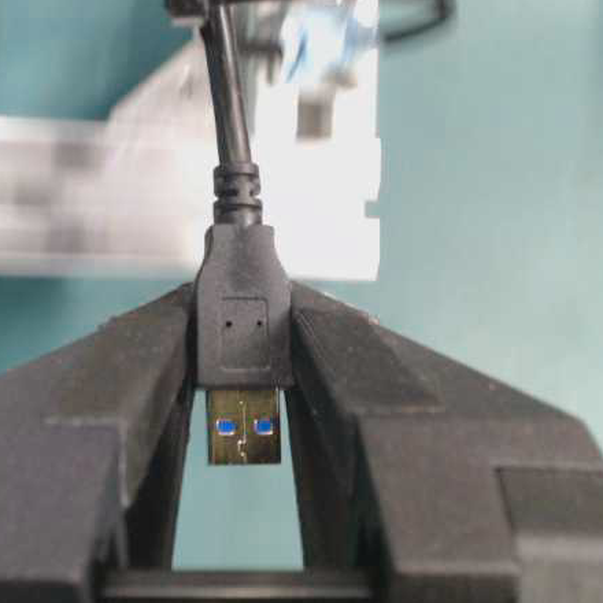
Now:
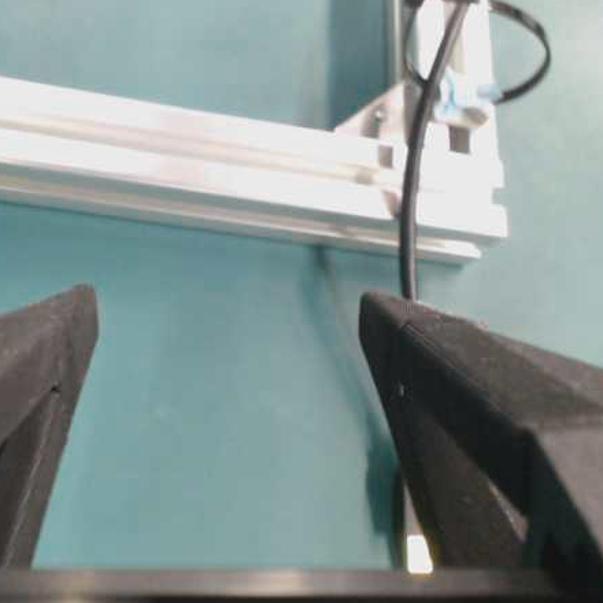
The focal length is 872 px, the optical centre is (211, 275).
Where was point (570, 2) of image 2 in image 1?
out of view
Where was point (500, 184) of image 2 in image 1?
[376, 190]
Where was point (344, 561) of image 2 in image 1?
out of view
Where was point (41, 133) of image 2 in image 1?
out of view
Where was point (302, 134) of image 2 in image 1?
[51, 145]
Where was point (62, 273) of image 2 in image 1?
out of view
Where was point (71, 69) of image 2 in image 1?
out of view
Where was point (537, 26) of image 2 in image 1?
out of view
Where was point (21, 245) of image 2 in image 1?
out of view
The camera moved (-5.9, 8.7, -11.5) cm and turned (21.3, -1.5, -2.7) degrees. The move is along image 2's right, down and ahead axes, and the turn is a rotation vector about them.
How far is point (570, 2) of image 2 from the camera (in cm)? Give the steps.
In image 1: out of view, so can't triangulate
Estimated depth ≈ 37.8 cm
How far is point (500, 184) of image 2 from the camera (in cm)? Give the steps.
In image 1: (376, 190)
Lens distortion: small
With the camera's turn undone = (376, 190) rotated by (-21.3, 1.5, 2.7) degrees = (402, 530)
Shift in y = 530 - 184 = 346 px
Pixels from centre = 530 - 275 = 255 px
Depth = (focal length * move down - pixels from centre * move ahead) / shift = (872 * 8.7 - 255 * (-11.5)) / 346 = (7586.4 - (-2932.5)) / 346 = 10518.9 / 346 = 30.4 cm
